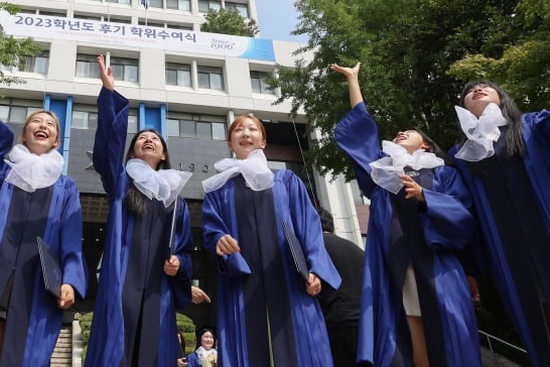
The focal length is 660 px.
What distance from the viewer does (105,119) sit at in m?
3.61

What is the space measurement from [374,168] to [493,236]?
0.69m

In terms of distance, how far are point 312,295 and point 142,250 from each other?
0.94 meters

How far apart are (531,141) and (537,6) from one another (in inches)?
309

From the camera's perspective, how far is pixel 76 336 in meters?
11.6

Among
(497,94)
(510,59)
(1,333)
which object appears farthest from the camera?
(510,59)

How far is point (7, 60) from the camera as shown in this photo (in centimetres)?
1325

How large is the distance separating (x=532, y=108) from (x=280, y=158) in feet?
57.6

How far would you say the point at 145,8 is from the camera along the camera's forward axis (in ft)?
104

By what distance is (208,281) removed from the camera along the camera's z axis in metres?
25.1

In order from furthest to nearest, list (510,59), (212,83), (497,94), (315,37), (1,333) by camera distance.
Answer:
(212,83)
(315,37)
(510,59)
(497,94)
(1,333)

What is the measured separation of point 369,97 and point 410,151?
10.1m

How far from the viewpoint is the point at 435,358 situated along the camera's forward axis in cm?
328

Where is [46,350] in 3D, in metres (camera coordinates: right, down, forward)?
(-1.13, 0.82, 3.16)

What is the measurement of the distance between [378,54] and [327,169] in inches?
128

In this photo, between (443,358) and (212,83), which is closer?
(443,358)

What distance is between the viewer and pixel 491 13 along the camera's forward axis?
1409cm

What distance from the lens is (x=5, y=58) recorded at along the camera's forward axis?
43.1 feet

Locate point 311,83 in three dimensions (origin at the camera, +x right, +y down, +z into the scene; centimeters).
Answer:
(89, -259, 1703)

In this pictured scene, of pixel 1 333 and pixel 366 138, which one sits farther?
pixel 366 138

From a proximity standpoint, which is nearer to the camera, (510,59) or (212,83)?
(510,59)

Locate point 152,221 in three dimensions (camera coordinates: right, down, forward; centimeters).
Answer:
(-69, 21, 363)

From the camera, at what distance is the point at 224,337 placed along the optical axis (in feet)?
11.1
